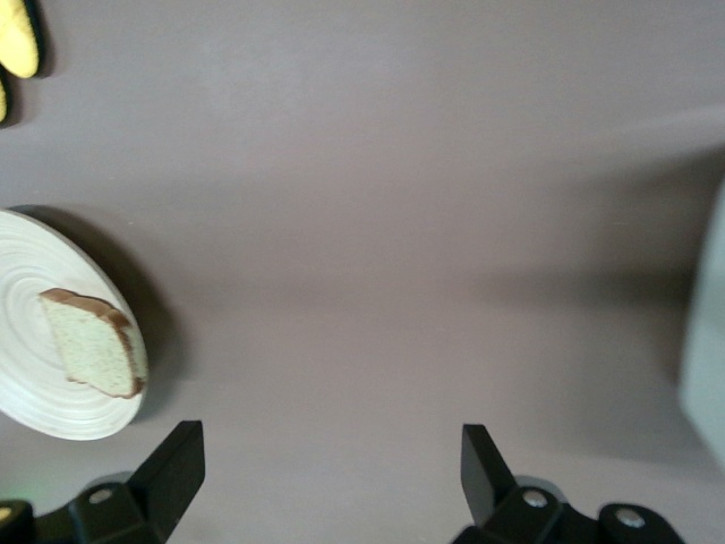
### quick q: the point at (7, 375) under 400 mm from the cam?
no

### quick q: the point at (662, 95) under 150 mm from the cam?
no

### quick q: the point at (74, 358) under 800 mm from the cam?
yes

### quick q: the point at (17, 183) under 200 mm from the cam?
no

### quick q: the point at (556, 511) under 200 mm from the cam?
yes

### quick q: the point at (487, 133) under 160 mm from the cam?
no

